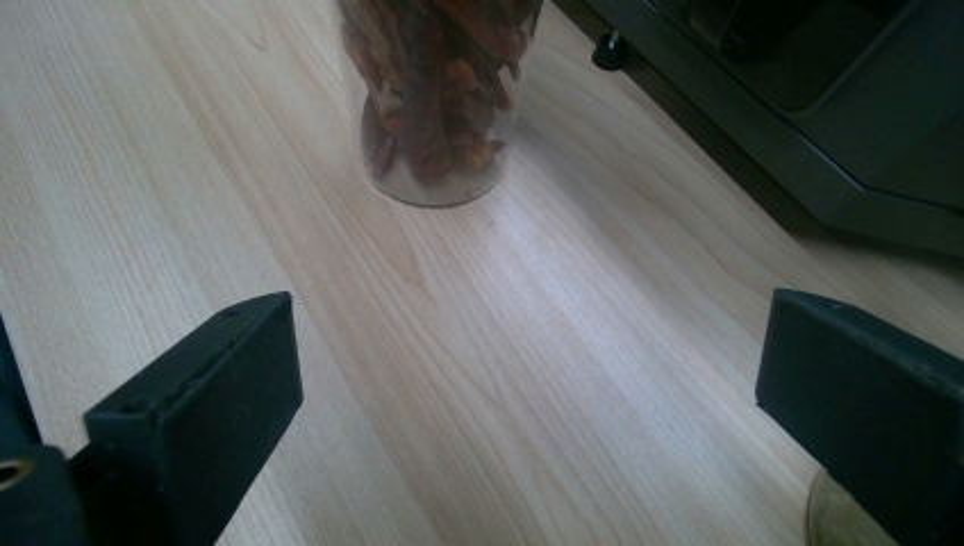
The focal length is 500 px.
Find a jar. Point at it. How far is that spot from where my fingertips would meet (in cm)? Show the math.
Where the fingertips would meet: pixel (520, 310), depth ≈ 11.2 cm
Jar: pixel (437, 51), depth ≈ 14.1 cm
Ahead = object depth - fingertip depth = 14.1 - 11.2 = 2.9 cm
Right of the fingertips ≈ -2.1 cm
Down from the fingertips ≈ -7.2 cm
Distance = √(ahead² + right² + down²) = √(2.9² + (-2.1)² + (-7.2)²) = 8.0 cm
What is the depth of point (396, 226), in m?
0.191
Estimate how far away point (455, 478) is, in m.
0.152
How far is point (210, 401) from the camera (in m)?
0.062
